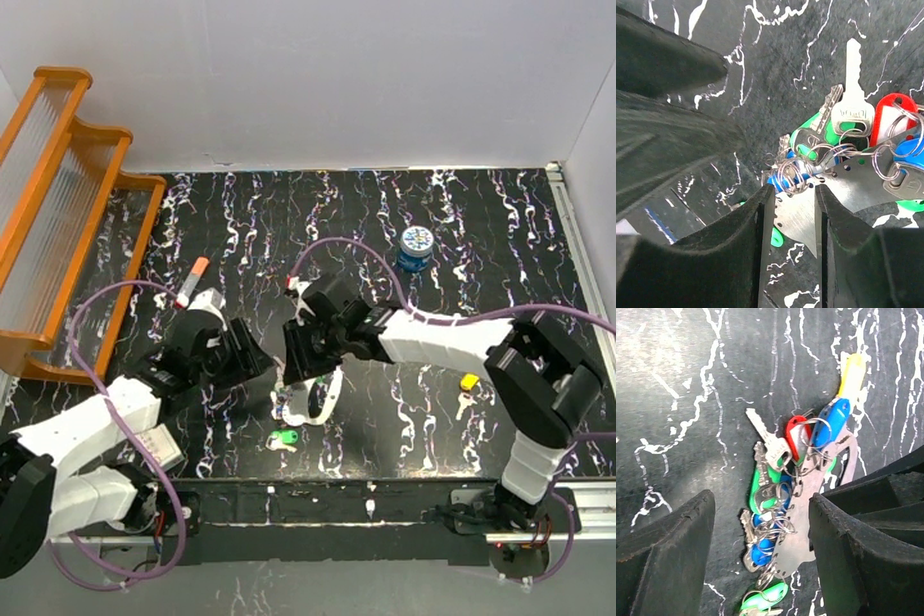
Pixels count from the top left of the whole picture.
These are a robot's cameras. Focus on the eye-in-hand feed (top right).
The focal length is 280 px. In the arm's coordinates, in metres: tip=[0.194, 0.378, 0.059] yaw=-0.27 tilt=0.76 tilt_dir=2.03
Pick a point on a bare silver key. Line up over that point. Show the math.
Bare silver key: at (853, 90)
Where the gripper would land: (822, 169)
Error right in the image ≈ 0.015 m
Error up in the image ≈ 0.050 m
Image right, in the arm's axes = (cos(yaw), sin(yaw)) = (cos(-0.27), sin(-0.27)) = (0.964, -0.267)
Image up, in the arm's axes = (-sin(yaw), cos(yaw)) = (0.267, 0.964)
Move = error right × image right + error up × image up = 0.015 × (0.964, -0.267) + 0.050 × (0.267, 0.964) = (0.028, 0.044) m
Target = tip + move = (0.194, 0.378) + (0.028, 0.044) = (0.222, 0.422) m
Length of the move = √(0.028² + 0.044²) = 0.052 m
Already lined up (within 0.02 m)? 0.052 ≥ 0.02, so no
